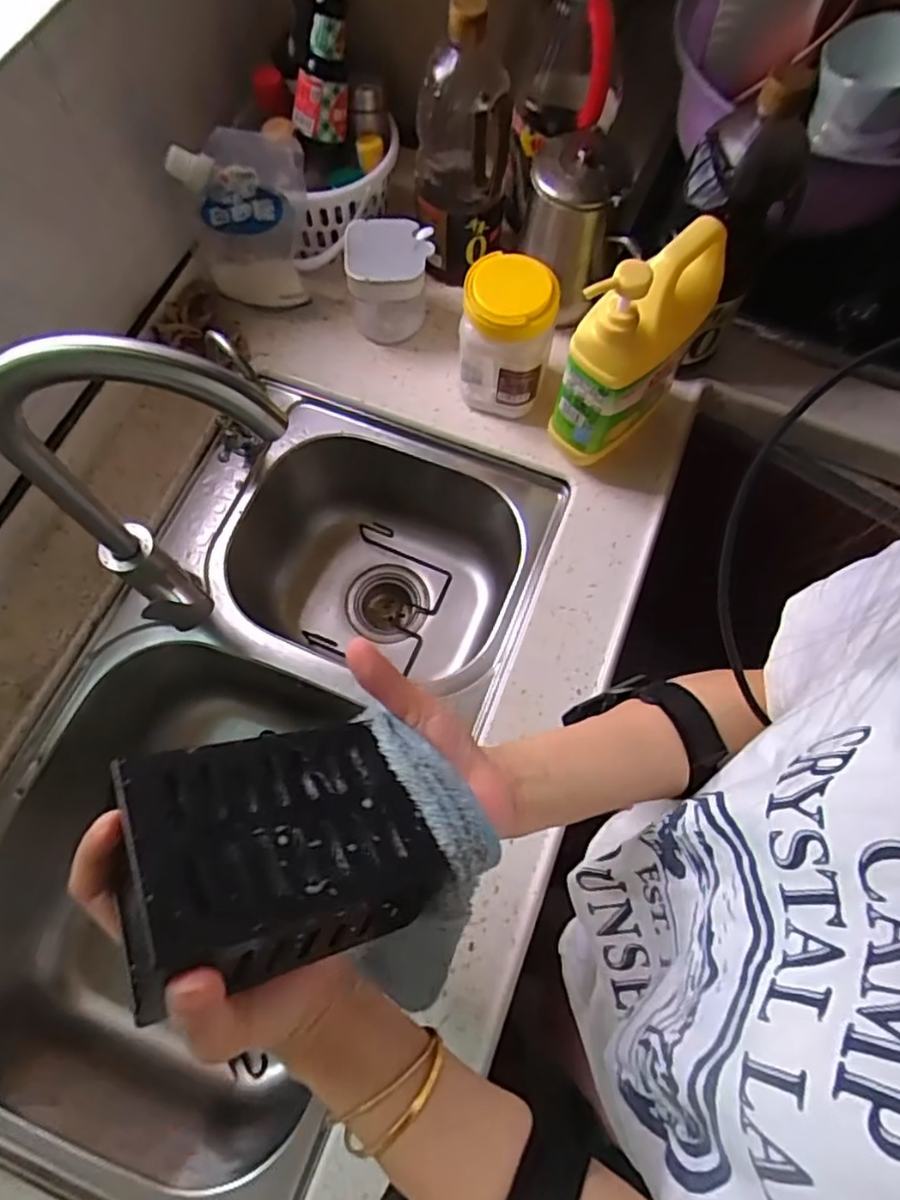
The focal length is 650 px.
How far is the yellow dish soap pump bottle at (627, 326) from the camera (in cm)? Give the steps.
Endpoints: (711, 216), (574, 463)
True size ≈ 26.0 cm
Size in the image = √((711 − 574)² + (463 − 216)²) = 282 px
Distance = focal length × true size / size in the image = 650 × 26.0 / 282 = 59.9 cm
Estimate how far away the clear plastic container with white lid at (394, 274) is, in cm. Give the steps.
Endpoints: (388, 218), (388, 345)
True size ≈ 14.2 cm
Size in the image = 345 − 218 = 127 px
Distance = focal length × true size / size in the image = 650 × 14.2 / 127 = 72.7 cm
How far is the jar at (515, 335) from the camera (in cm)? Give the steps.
Endpoints: (522, 254), (486, 415)
True size ≈ 17.0 cm
Size in the image = √((522 − 486)² + (415 − 254)²) = 165 px
Distance = focal length × true size / size in the image = 650 × 17.0 / 165 = 67.0 cm
